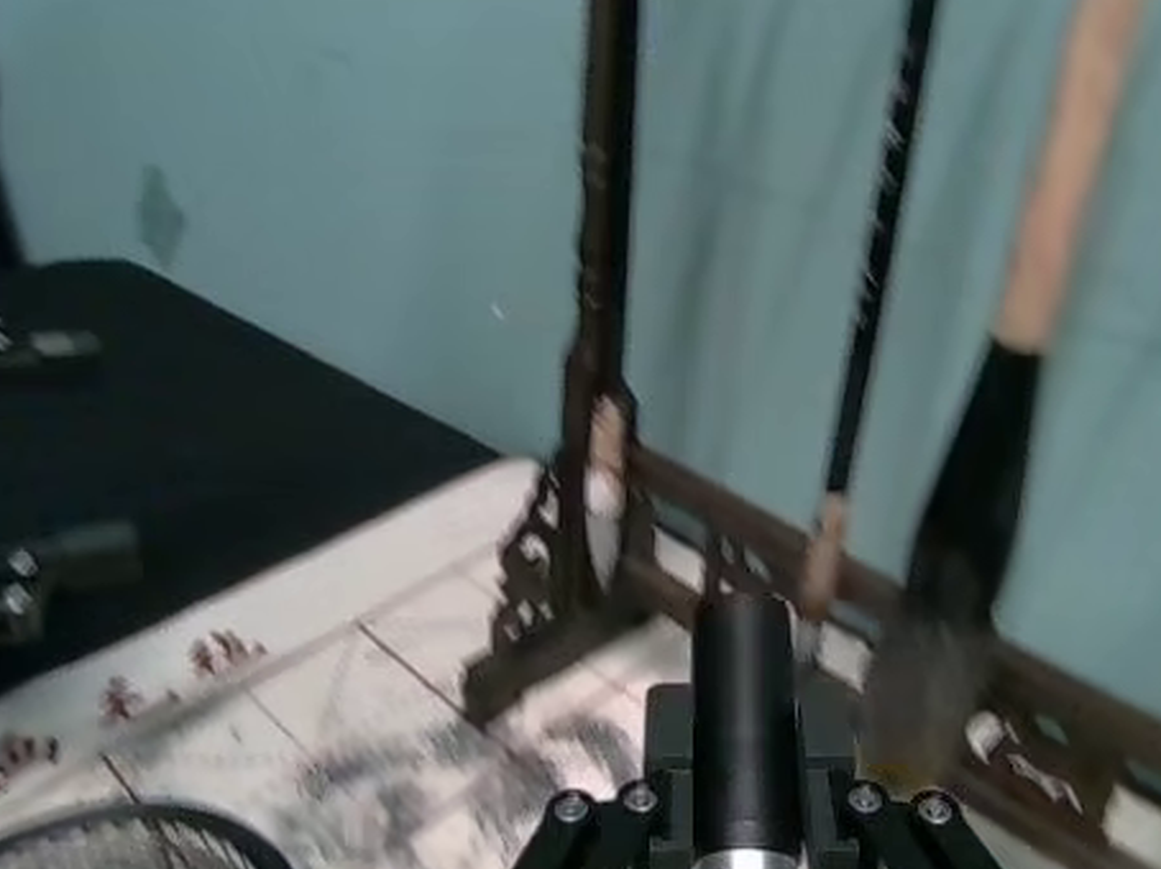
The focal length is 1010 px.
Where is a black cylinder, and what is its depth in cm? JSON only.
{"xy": [745, 729], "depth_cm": 15.4}
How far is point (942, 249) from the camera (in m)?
0.362
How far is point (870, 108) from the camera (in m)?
0.358
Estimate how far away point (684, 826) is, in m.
0.142
